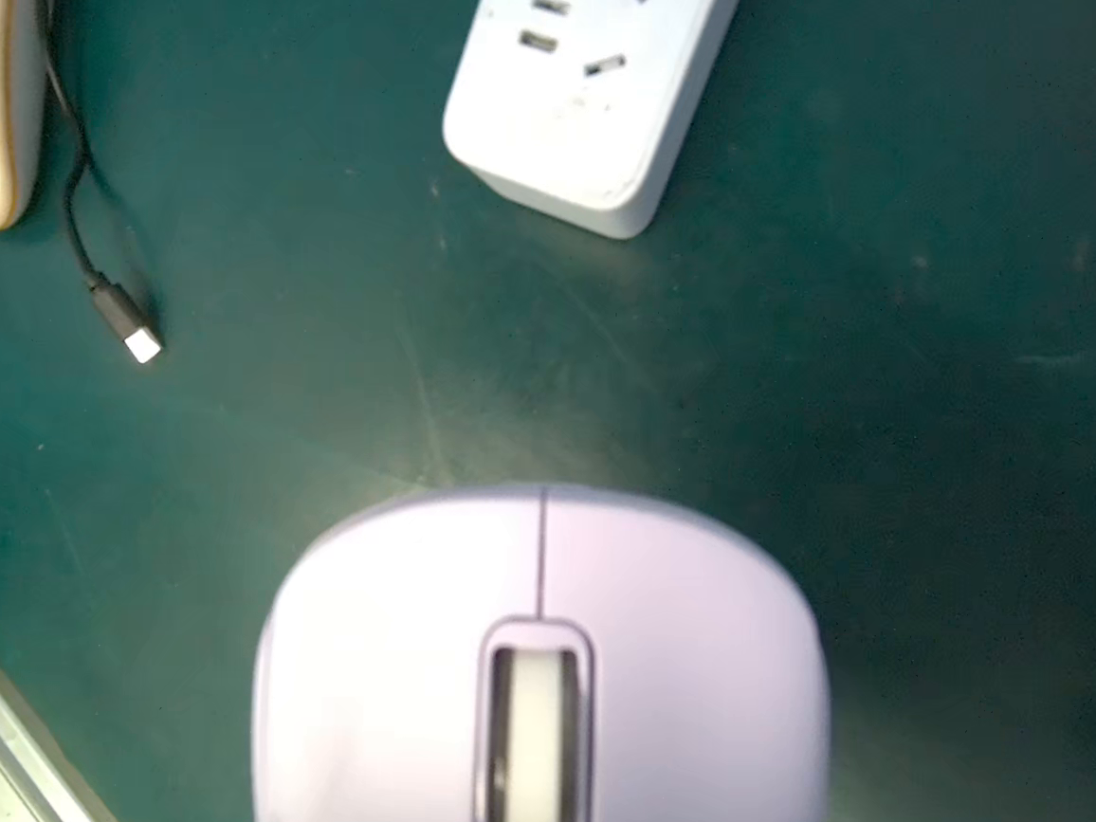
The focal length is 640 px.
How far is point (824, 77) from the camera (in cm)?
13.3
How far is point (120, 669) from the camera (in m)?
0.205
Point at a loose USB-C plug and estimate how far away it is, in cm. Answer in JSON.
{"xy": [143, 344], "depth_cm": 19.0}
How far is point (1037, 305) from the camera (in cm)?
12.3
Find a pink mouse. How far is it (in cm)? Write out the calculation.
Position in the image: (687, 765)
Edge pixels: (253, 795), (823, 795)
Apparent size = 823 - 253 = 570 px
True size: about 5.7 cm
Distance from the camera = focal length * true size / apparent size = 640 * 5.7 / 570 = 6.4 cm
